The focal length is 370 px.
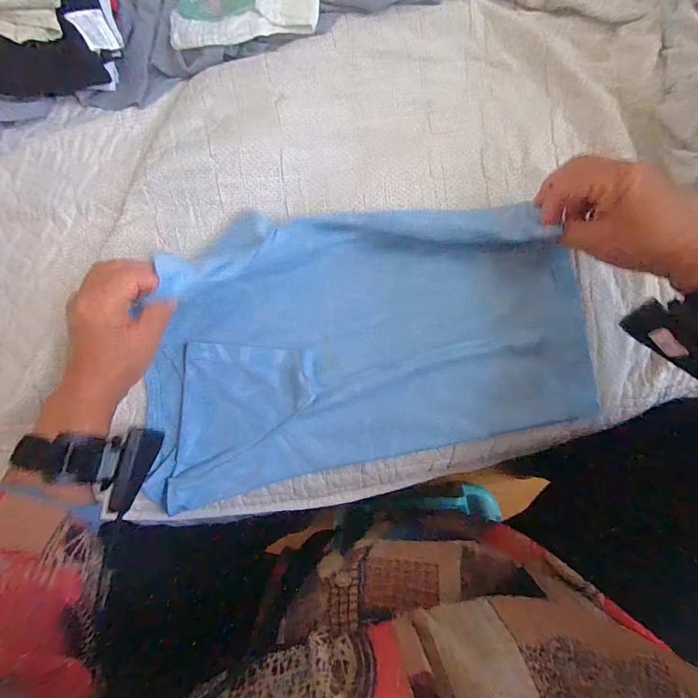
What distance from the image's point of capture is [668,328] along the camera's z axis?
0.917 ft

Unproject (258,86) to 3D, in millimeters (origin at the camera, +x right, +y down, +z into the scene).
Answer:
(-93, -270, 384)

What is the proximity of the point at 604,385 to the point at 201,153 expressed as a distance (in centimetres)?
46.5

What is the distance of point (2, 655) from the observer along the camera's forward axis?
21.6 cm

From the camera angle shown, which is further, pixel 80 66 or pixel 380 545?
pixel 80 66

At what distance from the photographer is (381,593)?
294 mm

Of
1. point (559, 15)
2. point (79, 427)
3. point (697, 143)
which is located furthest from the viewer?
point (559, 15)

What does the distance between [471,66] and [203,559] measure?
0.612 meters

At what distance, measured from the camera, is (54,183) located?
412 mm

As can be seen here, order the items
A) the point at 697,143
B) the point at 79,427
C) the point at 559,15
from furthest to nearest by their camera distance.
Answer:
the point at 559,15 → the point at 697,143 → the point at 79,427

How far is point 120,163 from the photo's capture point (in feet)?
1.324

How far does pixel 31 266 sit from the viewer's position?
0.425 metres

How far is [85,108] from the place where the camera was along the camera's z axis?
41.7cm

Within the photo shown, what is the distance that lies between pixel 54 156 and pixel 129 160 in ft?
0.294

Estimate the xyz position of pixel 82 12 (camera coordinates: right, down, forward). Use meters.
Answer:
(-0.266, -0.334, 0.372)

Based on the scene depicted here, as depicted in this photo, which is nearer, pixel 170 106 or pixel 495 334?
pixel 495 334

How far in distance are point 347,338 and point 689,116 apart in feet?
1.183

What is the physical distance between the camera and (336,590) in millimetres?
309

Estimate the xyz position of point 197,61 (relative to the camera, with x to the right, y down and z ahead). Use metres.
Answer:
(-0.161, -0.307, 0.398)

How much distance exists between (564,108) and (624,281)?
0.612 ft

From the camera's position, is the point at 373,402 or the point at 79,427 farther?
the point at 373,402

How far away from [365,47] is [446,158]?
14.0 cm

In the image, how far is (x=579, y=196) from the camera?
0.284m
